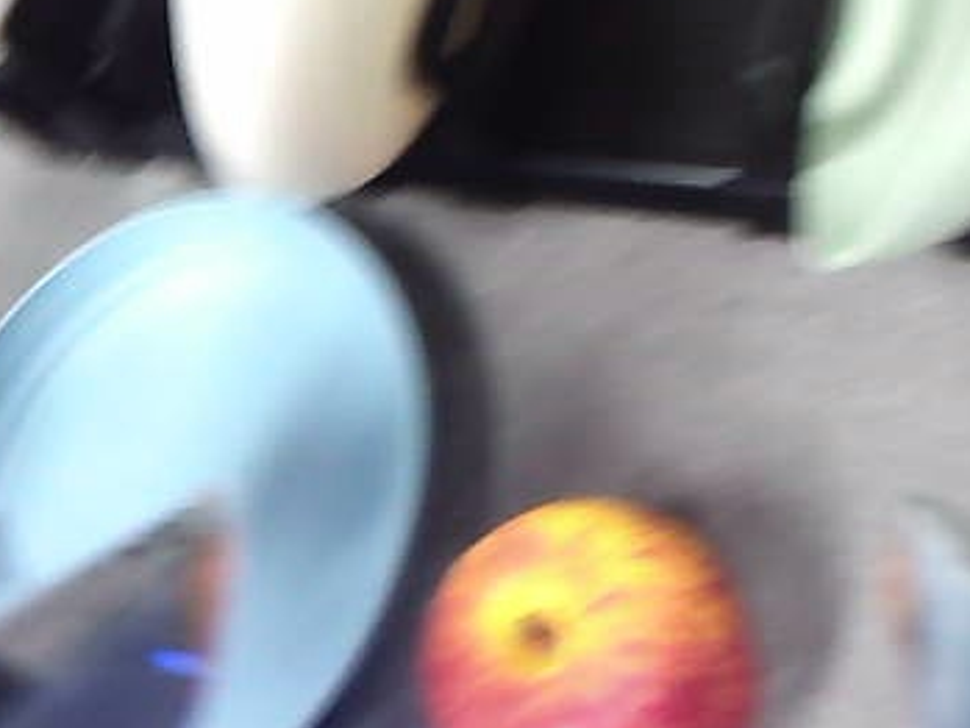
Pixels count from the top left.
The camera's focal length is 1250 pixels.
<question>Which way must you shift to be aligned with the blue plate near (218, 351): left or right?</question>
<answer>Left.</answer>
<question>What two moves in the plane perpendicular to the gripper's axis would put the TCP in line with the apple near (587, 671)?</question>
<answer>0.2 inches to the right, 3.9 inches down.</answer>
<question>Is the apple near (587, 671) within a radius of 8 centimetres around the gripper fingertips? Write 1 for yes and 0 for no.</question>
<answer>0</answer>
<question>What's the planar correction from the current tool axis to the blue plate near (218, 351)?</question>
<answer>4.6 inches to the left, 4.0 inches down.</answer>
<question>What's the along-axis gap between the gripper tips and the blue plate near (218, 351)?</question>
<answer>10.7 inches.</answer>
